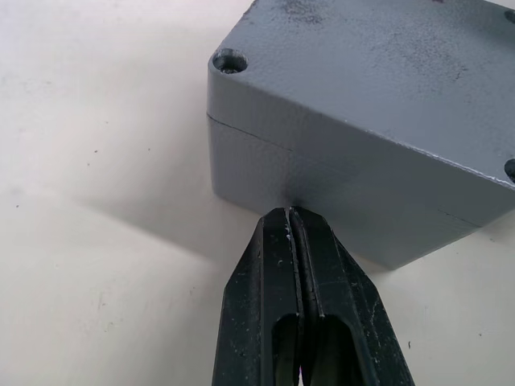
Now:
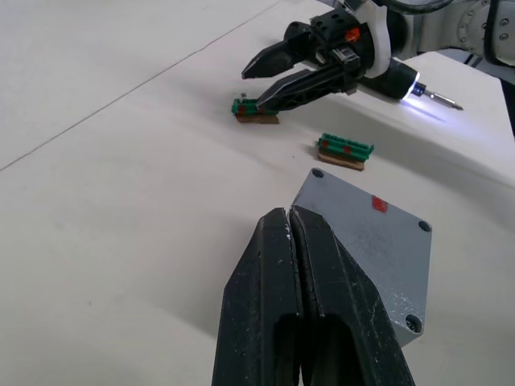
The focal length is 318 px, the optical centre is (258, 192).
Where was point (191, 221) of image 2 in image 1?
[131, 83]
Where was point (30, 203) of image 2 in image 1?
out of view
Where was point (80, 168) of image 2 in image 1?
out of view
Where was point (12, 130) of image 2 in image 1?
out of view
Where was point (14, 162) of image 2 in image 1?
out of view
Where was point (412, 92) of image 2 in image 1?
out of view
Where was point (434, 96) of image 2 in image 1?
out of view
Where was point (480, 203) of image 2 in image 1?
out of view
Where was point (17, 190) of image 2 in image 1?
out of view
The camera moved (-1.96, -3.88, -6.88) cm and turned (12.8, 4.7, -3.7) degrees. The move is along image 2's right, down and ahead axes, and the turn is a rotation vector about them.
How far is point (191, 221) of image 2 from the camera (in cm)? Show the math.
In image 1: (131, 83)
Lens distortion: small
Without the rotation = (131, 83) rotated by (-12.8, -4.7, 3.7) degrees = (112, 147)
Disparity in x = 112 - 191 = -79 px
Pixels from centre = 112 - 258 = -146 px
Depth = (focal length * move right - pixels from centre * move ahead) / disparity = (318 * (-1.96) - (-146) * (-6.88)) / (-79) = (-623.28 - 1004.48) / (-79) = -1627.76 / (-79) = 20.6 cm
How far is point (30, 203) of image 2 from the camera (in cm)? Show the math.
In image 1: out of view, so can't triangulate
Depth ≈ 19.0 cm
